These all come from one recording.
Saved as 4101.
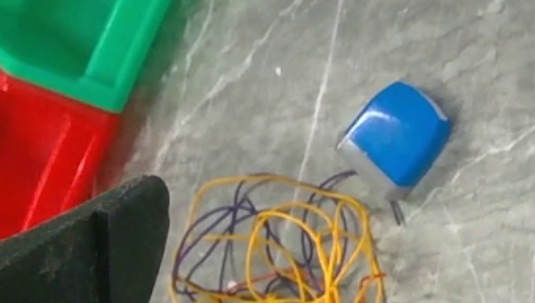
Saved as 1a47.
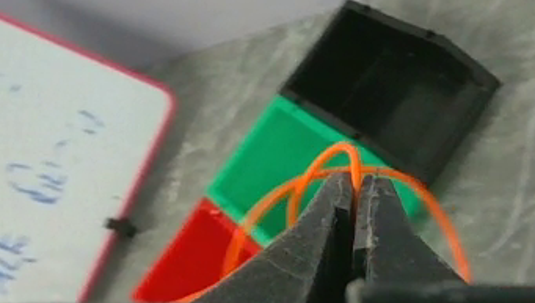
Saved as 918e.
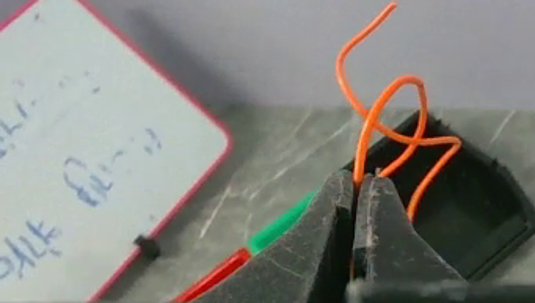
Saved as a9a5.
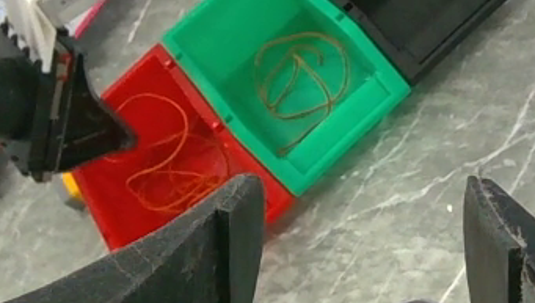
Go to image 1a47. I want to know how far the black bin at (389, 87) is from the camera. 70.1 centimetres
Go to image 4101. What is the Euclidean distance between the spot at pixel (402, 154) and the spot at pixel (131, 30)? 19.6 centimetres
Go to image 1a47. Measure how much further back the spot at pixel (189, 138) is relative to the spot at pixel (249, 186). 17.4 centimetres
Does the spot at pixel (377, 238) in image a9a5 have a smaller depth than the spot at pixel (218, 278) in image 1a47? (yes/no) yes
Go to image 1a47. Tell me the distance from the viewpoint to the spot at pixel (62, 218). 82.8 centimetres
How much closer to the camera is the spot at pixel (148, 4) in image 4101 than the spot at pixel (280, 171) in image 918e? 45.7 centimetres
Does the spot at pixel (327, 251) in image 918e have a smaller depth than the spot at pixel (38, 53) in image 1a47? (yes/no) yes
